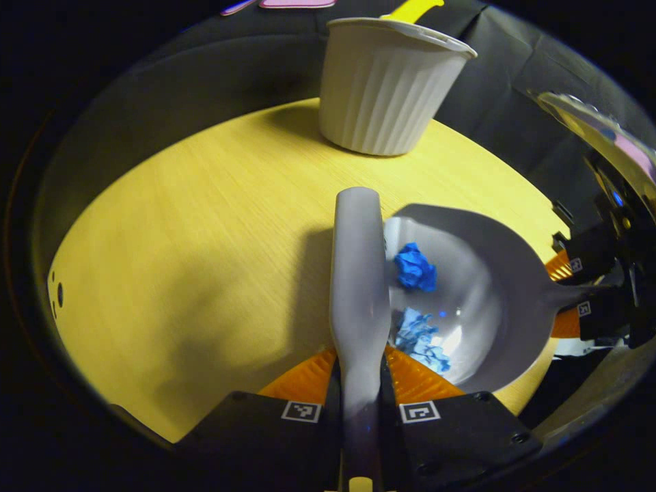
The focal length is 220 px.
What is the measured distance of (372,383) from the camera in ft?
0.298

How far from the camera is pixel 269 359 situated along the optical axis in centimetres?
16.4

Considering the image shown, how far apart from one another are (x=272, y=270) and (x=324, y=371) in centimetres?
12.3

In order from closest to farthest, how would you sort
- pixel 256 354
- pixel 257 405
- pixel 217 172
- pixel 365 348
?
pixel 257 405
pixel 365 348
pixel 256 354
pixel 217 172

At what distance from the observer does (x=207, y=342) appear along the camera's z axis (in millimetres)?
168

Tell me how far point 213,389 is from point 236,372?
38 mm

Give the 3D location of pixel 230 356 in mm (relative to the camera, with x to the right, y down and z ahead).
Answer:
(-95, 112, 164)

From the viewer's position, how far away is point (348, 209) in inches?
5.97

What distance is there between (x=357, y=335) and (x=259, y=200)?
0.675ft

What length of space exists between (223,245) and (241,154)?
0.178 m

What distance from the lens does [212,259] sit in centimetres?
20.8

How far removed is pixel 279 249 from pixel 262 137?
24.7cm

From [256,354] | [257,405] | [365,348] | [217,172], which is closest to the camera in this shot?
[257,405]

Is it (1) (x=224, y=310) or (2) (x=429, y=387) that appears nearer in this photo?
(2) (x=429, y=387)

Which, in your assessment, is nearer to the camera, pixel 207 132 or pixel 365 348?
pixel 365 348

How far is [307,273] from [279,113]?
1.259ft

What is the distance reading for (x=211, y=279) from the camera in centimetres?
19.7

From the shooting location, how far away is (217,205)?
24.2cm

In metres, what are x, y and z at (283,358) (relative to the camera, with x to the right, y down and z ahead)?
(-0.043, 0.110, 0.165)

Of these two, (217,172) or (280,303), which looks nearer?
(280,303)

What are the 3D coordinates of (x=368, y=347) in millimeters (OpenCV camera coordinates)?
(20, 62, 105)

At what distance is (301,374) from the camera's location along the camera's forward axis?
0.103m

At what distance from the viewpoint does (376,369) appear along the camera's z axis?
0.098 meters
